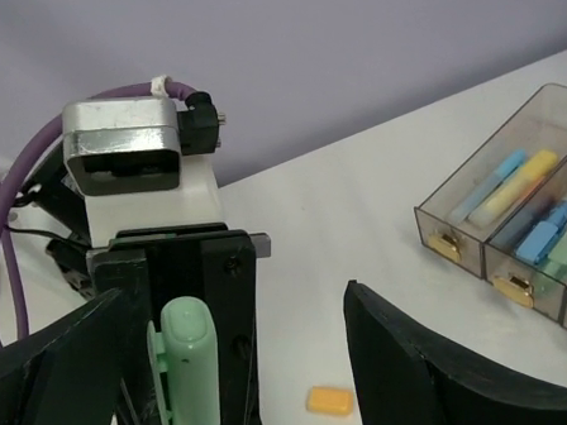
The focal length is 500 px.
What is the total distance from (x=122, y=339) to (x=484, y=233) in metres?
0.474

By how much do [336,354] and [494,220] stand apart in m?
0.220

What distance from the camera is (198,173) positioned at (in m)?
0.215

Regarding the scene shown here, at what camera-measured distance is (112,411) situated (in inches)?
4.83

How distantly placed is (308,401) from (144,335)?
324mm

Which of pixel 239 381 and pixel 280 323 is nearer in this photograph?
pixel 239 381

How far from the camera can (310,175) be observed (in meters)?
0.695

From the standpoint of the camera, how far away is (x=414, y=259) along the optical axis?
21.86 inches

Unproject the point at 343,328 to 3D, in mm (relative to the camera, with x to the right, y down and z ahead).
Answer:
(63, 123, 529)

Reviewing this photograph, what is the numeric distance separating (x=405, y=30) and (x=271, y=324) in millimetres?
405

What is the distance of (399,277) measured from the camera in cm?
54.7

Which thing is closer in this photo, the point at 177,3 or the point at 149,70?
the point at 177,3

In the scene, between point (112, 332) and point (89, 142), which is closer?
point (112, 332)

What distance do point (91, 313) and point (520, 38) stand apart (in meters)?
0.731

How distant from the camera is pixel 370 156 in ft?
2.239

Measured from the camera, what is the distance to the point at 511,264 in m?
0.454

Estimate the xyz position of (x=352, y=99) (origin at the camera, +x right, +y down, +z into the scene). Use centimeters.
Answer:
(9.6, -15.7, 71.1)

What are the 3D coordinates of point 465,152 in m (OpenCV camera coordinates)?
(0.224, -0.074, 0.632)

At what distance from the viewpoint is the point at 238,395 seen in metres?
0.198

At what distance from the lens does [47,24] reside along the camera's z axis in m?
0.552

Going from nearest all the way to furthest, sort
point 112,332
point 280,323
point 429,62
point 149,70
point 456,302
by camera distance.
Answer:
point 112,332
point 456,302
point 280,323
point 149,70
point 429,62

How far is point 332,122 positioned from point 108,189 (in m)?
0.559

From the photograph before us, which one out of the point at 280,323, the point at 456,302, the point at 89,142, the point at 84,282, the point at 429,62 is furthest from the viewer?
the point at 429,62
